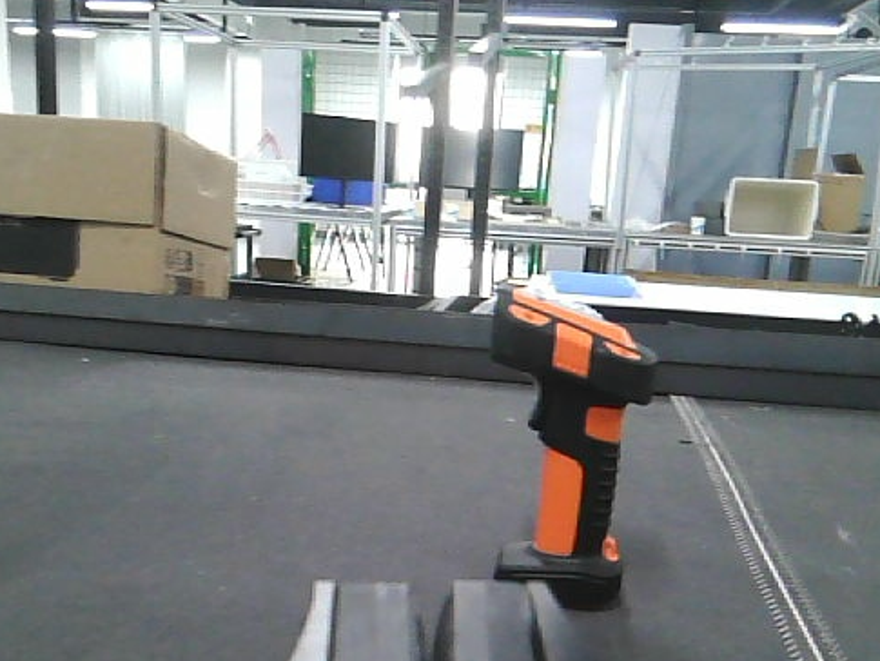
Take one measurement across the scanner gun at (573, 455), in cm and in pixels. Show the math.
True size ~ 17.4 cm
Opposite edges: (573, 300), (573, 607)
Apparent size = 607 - 300 = 307 px
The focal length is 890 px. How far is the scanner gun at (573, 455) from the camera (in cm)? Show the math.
Depth = focal length * true size / apparent size = 890 * 17.4 / 307 = 50.4 cm
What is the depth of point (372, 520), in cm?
64.8
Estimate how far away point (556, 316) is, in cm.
47.3
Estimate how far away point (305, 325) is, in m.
1.079
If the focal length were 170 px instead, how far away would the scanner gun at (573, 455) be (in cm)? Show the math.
Depth = focal length * true size / apparent size = 170 * 17.4 / 307 = 9.6 cm
